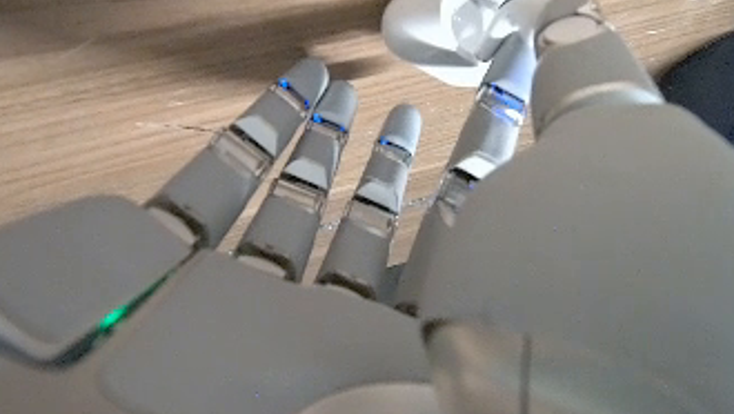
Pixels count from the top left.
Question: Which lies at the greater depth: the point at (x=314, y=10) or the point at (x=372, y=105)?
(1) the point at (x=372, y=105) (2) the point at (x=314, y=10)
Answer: 1

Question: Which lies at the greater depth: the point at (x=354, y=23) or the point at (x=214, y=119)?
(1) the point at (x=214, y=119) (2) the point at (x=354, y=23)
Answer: 1

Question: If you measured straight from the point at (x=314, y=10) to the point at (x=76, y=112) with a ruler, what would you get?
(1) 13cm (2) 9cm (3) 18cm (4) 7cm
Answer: 2

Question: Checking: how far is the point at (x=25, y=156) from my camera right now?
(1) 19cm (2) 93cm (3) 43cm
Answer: 1

